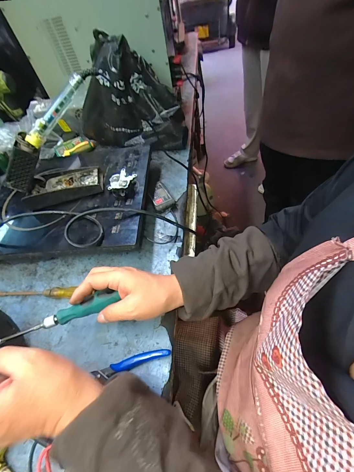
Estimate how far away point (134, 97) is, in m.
0.555
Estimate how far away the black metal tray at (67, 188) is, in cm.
50.4
